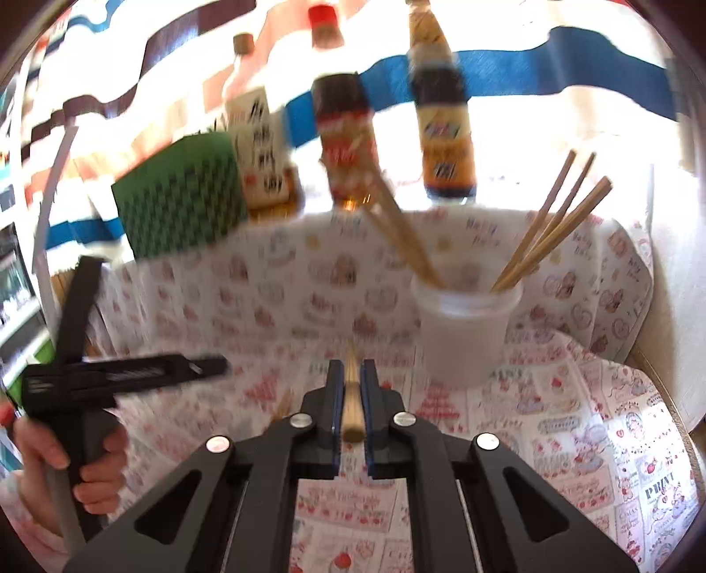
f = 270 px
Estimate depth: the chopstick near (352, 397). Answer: I'd estimate 0.095m.
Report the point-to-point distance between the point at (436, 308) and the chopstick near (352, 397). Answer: roughly 0.120m
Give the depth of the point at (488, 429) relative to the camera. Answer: Depth: 0.183m.
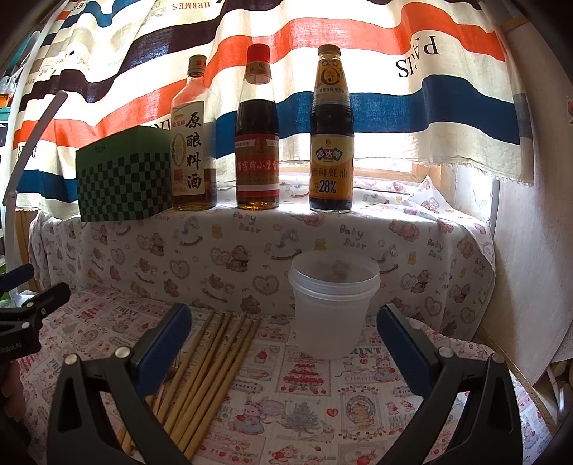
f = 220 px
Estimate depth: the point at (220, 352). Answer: I'd estimate 0.221m.
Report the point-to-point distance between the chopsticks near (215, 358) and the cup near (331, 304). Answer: roughly 0.146m
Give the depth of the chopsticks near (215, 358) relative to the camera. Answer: Depth: 0.216m.
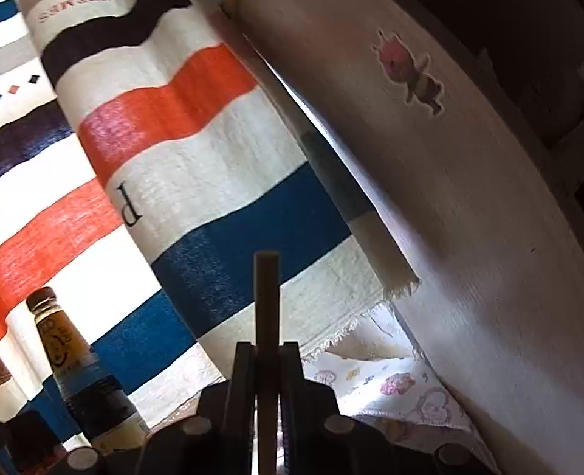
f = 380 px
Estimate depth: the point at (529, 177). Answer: I'd estimate 0.135m.
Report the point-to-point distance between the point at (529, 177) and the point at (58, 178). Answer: roughly 0.405m
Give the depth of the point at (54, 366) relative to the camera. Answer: Depth: 0.269m.
